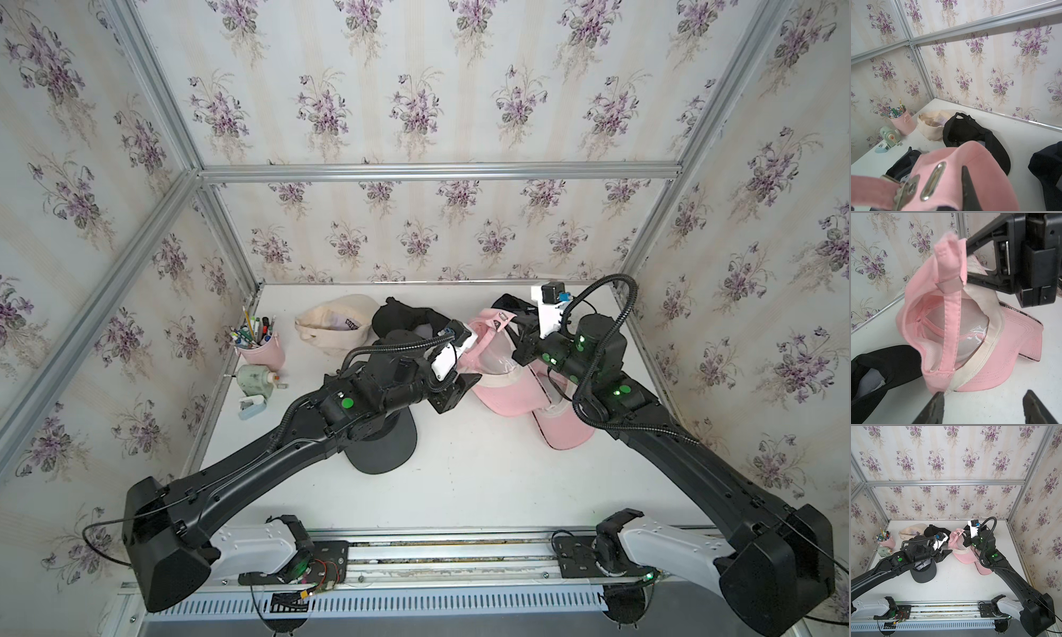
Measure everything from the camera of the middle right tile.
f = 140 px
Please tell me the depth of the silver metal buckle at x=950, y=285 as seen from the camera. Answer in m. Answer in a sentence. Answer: From where the picture was taken, the silver metal buckle at x=950, y=285 is about 0.113 meters away.
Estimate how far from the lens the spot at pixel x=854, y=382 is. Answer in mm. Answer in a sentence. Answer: The estimated depth of the spot at pixel x=854, y=382 from the camera is 423 millimeters.
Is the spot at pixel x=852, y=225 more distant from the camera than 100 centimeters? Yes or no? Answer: no
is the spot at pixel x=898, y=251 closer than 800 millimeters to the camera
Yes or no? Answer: yes
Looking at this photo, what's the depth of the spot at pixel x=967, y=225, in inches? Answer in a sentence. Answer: From the lens, the spot at pixel x=967, y=225 is about 28.5 inches away.
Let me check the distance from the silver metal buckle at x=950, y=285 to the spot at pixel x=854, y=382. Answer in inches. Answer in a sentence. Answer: The vector from the silver metal buckle at x=950, y=285 to the spot at pixel x=854, y=382 has a length of 17.0 inches.
